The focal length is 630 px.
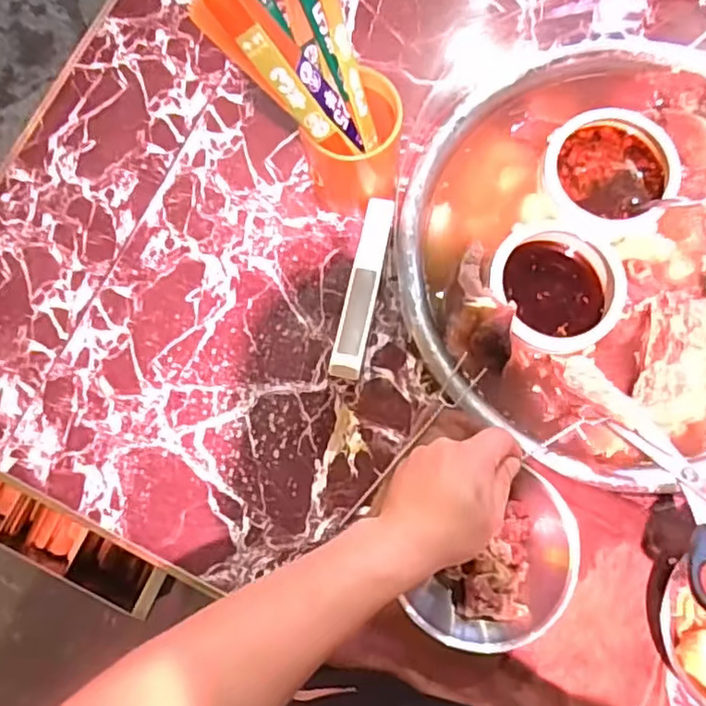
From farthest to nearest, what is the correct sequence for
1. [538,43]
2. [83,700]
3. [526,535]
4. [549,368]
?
[538,43] → [549,368] → [526,535] → [83,700]

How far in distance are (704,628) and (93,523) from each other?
0.526 metres

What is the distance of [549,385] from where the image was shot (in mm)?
585

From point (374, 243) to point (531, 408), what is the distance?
0.212 m

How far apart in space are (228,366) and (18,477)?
220mm

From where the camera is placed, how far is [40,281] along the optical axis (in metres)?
0.619

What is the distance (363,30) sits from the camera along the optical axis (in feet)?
2.175

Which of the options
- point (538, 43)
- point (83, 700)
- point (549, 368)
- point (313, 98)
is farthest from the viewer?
point (538, 43)

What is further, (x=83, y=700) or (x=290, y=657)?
(x=290, y=657)

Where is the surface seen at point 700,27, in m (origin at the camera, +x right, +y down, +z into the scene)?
(0.363, -0.340, 0.658)

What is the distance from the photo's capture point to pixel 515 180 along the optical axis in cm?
64.5

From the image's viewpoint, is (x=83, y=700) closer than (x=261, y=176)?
Yes

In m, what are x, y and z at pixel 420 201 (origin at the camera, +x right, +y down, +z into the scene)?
(0.066, -0.146, 0.611)

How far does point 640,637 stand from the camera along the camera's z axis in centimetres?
53.3

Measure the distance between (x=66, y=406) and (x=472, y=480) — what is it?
1.289ft

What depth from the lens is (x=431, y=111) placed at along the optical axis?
0.640 metres

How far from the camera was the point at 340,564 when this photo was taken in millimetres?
397

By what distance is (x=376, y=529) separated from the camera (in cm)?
42.0

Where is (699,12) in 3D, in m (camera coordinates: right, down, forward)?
(0.364, -0.357, 0.662)

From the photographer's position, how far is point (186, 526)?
0.572m

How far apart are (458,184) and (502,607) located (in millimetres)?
397

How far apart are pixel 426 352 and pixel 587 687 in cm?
31.3

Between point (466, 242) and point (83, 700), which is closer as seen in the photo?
point (83, 700)
